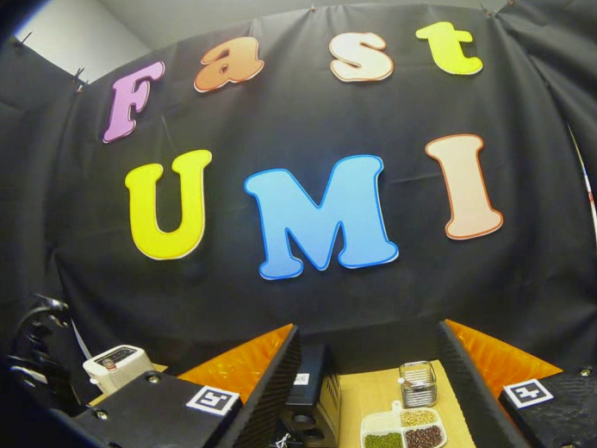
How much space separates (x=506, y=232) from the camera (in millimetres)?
556

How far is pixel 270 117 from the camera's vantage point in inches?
26.69

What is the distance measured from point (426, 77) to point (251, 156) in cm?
54.5

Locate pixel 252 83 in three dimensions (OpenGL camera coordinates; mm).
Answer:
(-154, 450, -693)

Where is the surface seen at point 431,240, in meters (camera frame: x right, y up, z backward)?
(0.315, -0.048, -0.603)

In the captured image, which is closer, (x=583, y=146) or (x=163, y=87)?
(x=583, y=146)

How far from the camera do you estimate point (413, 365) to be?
52.4cm

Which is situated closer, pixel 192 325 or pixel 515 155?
pixel 515 155

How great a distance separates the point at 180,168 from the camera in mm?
716

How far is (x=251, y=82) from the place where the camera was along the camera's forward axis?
694 mm

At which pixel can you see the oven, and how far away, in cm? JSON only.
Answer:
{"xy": [312, 407], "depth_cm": 34.1}

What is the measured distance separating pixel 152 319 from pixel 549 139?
130.6cm

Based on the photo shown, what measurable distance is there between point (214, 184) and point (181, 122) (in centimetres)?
25.4

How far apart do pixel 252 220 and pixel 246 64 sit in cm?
53.7

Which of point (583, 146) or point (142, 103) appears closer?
point (583, 146)

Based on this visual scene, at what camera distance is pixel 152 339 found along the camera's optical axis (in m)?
0.700

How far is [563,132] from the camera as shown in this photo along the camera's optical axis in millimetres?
471

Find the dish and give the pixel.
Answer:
(404, 432)

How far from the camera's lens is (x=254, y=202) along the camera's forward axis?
0.686m
